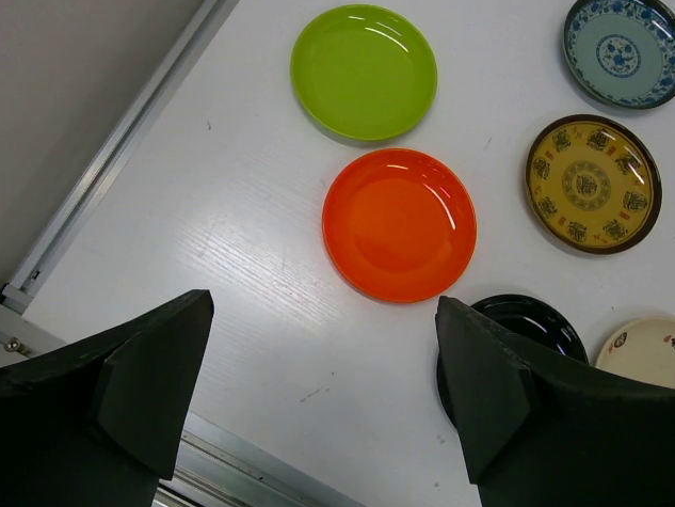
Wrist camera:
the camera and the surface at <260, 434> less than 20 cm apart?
No.

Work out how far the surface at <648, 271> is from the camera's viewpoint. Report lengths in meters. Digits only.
0.433

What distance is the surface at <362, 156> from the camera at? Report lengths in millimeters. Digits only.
408

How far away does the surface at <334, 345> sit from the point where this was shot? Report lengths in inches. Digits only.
15.4

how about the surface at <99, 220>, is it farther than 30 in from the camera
No.

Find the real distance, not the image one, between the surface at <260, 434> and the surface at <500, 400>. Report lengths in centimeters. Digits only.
32.7

